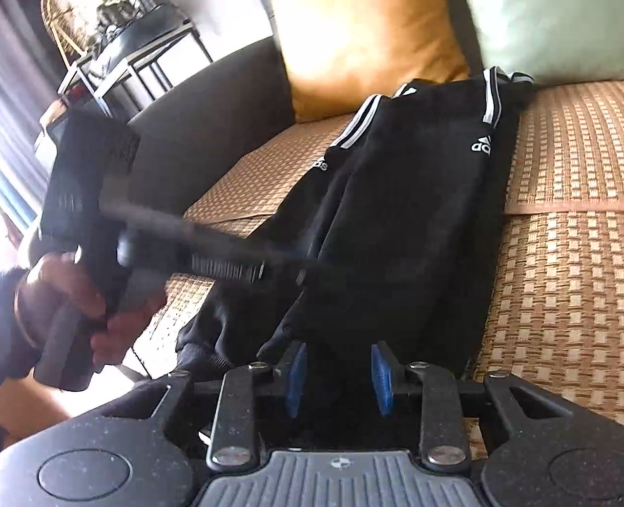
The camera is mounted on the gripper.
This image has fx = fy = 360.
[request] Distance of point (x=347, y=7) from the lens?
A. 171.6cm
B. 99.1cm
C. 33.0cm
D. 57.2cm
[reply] D. 57.2cm
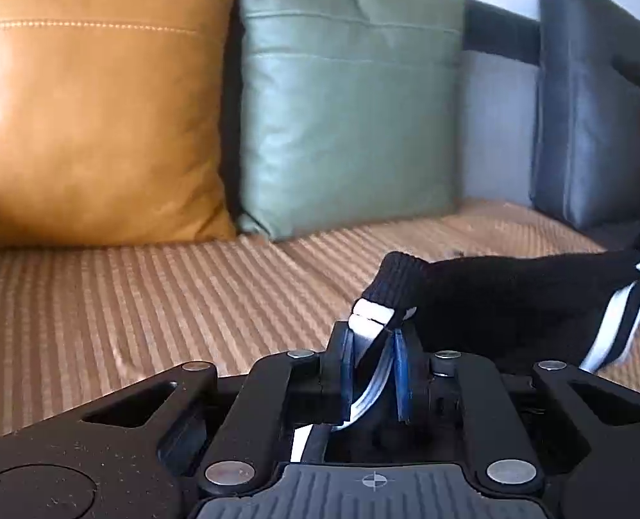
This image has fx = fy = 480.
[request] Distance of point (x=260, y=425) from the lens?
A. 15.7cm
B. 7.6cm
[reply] B. 7.6cm
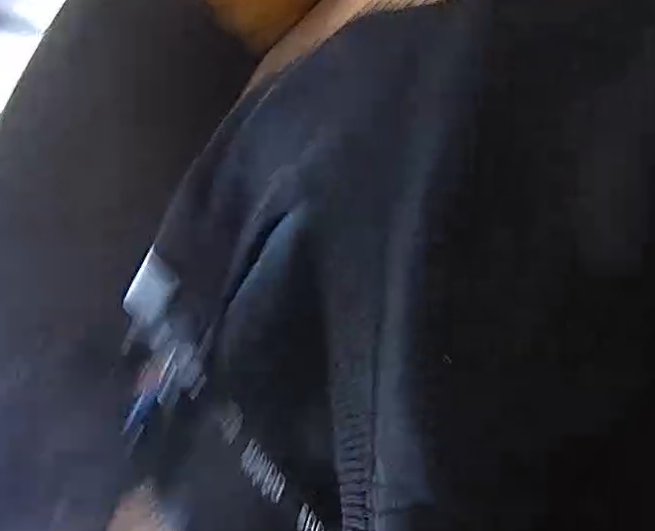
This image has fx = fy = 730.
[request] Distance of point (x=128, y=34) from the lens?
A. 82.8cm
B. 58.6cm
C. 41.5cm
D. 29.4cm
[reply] A. 82.8cm
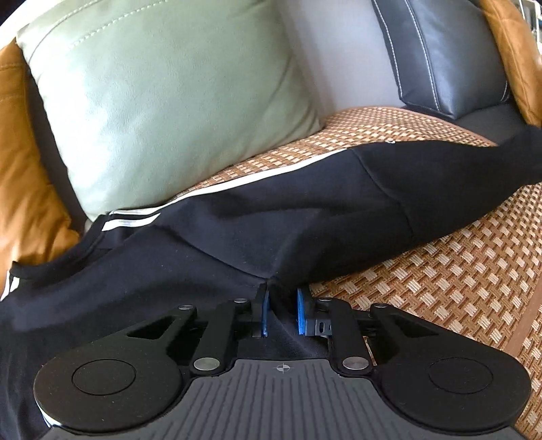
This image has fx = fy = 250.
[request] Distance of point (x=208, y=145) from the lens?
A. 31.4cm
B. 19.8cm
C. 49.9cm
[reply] A. 31.4cm
